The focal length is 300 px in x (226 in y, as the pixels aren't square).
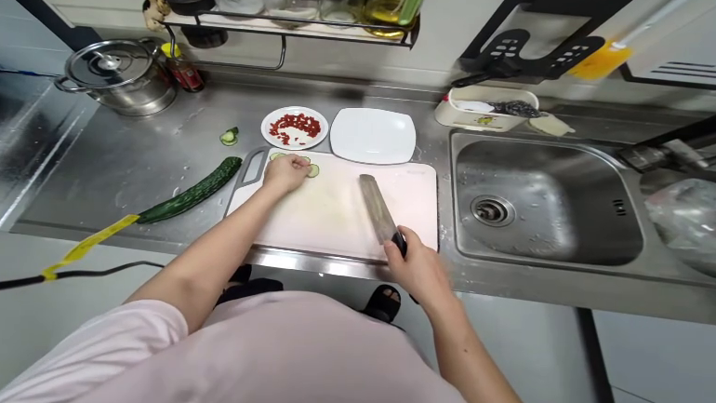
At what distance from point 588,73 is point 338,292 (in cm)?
121.0

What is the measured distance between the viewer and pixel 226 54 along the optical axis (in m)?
0.54

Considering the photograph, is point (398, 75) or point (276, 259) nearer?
point (276, 259)

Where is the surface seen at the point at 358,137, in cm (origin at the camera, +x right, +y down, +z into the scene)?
(0.1, -18.2, 61.7)

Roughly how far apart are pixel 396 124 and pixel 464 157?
307 mm

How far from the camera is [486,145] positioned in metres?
0.95

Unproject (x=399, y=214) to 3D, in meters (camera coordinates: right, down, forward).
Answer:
(0.075, 0.028, 0.596)

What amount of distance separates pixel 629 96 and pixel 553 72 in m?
0.26

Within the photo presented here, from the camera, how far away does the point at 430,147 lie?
0.67 meters

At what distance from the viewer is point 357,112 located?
24.45 inches

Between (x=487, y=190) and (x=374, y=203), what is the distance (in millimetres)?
486

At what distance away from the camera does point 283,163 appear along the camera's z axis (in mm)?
493

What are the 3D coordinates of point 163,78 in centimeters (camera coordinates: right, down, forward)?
(-41.6, -35.0, 53.1)

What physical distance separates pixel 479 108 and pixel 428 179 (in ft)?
0.71

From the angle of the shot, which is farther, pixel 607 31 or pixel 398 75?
pixel 398 75

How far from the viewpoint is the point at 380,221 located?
52.5 cm

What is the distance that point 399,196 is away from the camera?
1.995 ft

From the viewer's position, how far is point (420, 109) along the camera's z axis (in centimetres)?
69.6

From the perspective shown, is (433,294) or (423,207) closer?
(433,294)

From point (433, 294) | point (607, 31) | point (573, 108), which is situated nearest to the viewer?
point (433, 294)

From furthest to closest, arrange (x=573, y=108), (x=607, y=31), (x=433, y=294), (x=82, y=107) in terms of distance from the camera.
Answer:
(x=573, y=108) > (x=82, y=107) > (x=607, y=31) > (x=433, y=294)

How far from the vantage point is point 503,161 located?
90.5 centimetres

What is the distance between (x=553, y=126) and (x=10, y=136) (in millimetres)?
1226
